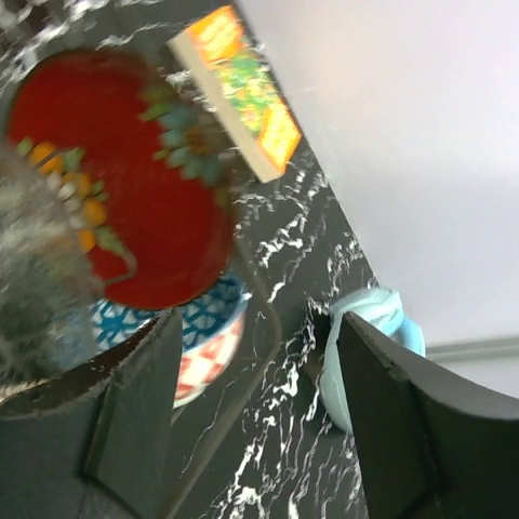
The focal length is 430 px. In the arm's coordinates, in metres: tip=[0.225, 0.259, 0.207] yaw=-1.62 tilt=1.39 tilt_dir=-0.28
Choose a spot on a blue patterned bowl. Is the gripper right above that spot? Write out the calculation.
Blue patterned bowl: at (116, 319)
Spot straight below the gripper: (13, 375)
Gap right in the image ≈ 0.047 m
Gap up in the image ≈ 0.041 m
Image right, in the arm's axes = (cos(yaw), sin(yaw)) = (cos(-1.62), sin(-1.62)) = (-0.049, -0.999)
Image up, in the arm's axes = (-sin(yaw), cos(yaw)) = (0.999, -0.049)
Move = gap right × image right + gap up × image up = 0.047 × (-0.049, -0.999) + 0.041 × (0.999, -0.049) = (0.039, -0.049) m
Goal = tip + move = (0.225, 0.259) + (0.039, -0.049) = (0.264, 0.210) m
Length of the move = √(0.039² + (-0.049)²) = 0.063 m
Lined up (within 0.02 m)? 0.063 ≥ 0.02, so no
